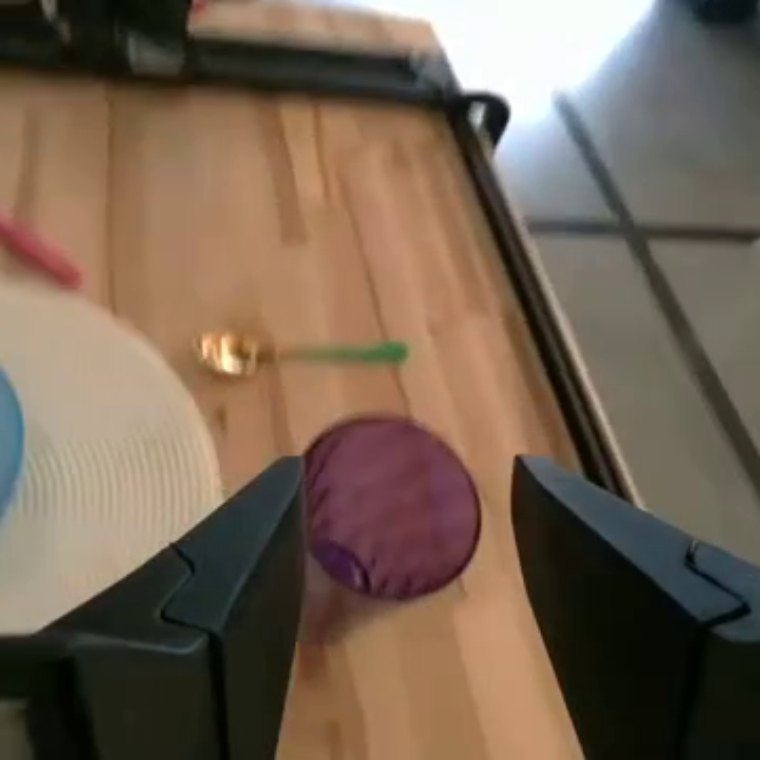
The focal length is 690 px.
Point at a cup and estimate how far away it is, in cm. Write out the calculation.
Pixel: (391, 507)
Edges: (392, 416), (392, 600)
Size in the image = 600 - 416 = 184 px
True size ~ 8.7 cm
Distance from the camera = focal length * true size / size in the image = 690 * 8.7 / 184 = 32.6 cm
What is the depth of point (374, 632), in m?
0.44
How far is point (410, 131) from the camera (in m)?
0.72
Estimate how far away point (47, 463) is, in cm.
44.1
